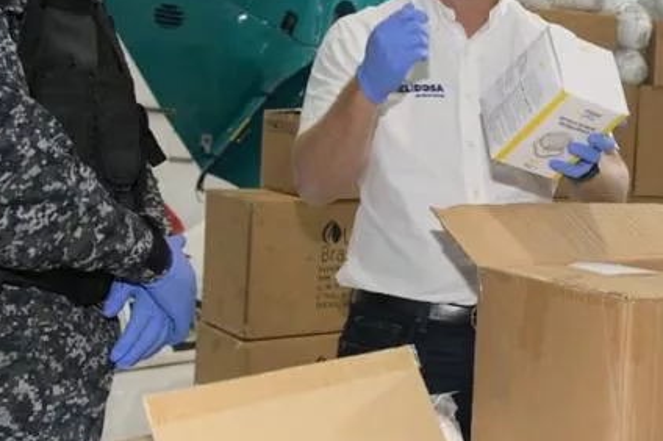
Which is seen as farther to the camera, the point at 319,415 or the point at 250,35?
the point at 250,35

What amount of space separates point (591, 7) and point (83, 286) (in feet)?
10.2

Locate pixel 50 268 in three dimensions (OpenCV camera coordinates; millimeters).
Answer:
(-351, 58, 1428)

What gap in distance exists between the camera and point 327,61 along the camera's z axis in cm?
204

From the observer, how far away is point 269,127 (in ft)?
13.3

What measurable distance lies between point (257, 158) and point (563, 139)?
3.89 meters

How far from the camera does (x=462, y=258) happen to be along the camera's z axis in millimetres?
1891

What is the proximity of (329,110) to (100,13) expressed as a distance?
46 centimetres

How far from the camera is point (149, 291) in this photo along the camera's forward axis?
5.37ft

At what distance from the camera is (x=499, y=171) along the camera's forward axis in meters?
1.96

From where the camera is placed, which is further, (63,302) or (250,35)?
(250,35)

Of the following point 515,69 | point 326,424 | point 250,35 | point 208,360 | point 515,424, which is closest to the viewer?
point 326,424

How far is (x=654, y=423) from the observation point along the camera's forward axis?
1142 millimetres

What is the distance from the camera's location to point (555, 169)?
162 centimetres

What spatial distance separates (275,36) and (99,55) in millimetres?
3590

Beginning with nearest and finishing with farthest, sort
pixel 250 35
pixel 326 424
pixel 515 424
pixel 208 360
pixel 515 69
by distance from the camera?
pixel 326 424, pixel 515 424, pixel 515 69, pixel 208 360, pixel 250 35

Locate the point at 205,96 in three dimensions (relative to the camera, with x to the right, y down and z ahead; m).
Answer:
(-0.57, -0.58, 5.03)

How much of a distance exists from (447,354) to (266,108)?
3.39 meters

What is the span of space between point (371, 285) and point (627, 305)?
882 mm

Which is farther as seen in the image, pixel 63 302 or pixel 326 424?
pixel 63 302

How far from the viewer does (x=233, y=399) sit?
96 cm

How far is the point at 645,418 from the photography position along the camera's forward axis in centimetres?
114

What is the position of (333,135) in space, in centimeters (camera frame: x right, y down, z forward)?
(1, -15, 183)
